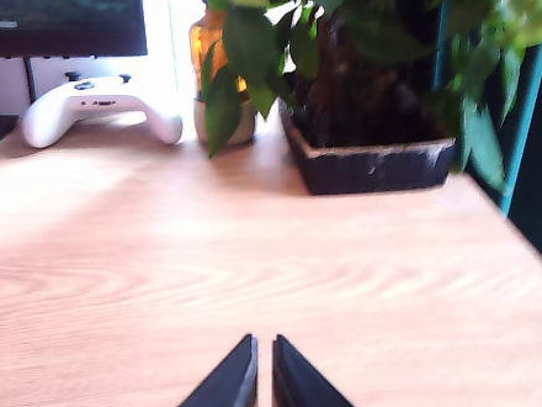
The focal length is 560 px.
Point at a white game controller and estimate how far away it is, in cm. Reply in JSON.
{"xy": [73, 101], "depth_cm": 55.8}
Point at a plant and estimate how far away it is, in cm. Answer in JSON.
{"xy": [361, 3], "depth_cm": 41.5}
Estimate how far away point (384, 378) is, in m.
0.290
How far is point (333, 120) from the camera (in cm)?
50.9
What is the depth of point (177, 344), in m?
0.314
